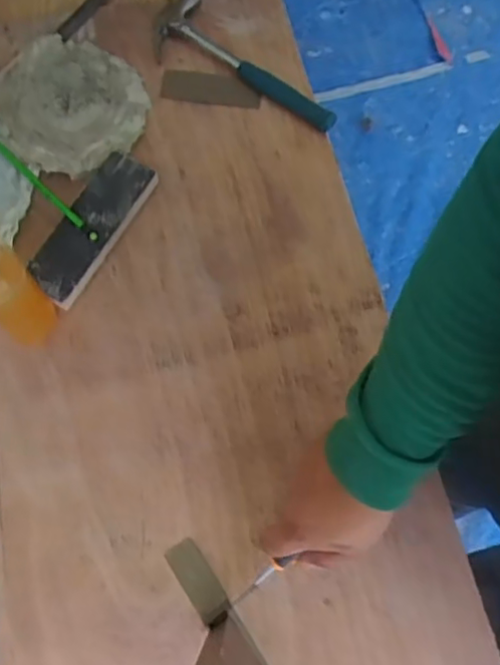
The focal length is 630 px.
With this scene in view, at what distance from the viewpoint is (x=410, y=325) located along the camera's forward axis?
40.6cm

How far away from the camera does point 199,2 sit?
0.76 m

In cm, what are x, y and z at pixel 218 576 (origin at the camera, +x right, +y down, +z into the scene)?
(-2.9, 21.6, 56.7)

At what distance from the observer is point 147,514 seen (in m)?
0.58

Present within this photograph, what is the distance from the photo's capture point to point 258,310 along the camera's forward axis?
64.6cm

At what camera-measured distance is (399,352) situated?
0.42 m

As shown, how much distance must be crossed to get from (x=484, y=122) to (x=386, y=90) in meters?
0.25

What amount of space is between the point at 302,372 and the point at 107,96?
38.9cm

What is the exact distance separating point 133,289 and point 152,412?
13.0 cm

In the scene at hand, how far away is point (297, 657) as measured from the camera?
21.74 inches

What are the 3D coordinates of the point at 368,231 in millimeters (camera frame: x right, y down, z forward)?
(265, -228, 1418)

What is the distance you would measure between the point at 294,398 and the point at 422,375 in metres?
0.23

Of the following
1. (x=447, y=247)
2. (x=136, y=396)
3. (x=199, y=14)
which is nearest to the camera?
(x=447, y=247)

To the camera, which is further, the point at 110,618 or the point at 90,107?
the point at 90,107

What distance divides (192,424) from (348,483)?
180 millimetres

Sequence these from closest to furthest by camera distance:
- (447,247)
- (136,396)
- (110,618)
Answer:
(447,247), (110,618), (136,396)

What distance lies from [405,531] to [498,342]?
273mm

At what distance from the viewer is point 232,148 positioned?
0.71m

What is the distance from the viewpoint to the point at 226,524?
1.906 ft

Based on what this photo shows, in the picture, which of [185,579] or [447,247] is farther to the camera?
[185,579]

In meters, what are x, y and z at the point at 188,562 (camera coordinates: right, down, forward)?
(-0.056, 0.205, 0.570)

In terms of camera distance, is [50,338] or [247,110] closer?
[50,338]

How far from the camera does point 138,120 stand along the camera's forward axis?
2.326 feet
